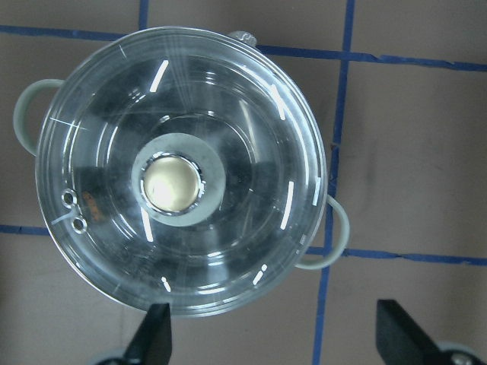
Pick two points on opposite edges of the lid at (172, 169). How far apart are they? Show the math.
True span ≈ 24.6 cm
Endpoints: (39, 147), (325, 195)
Apparent span = √((325 − 39)² + (195 − 147)²) = 290 px
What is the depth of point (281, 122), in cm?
31.7
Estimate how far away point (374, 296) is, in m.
0.447
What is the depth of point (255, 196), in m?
0.359
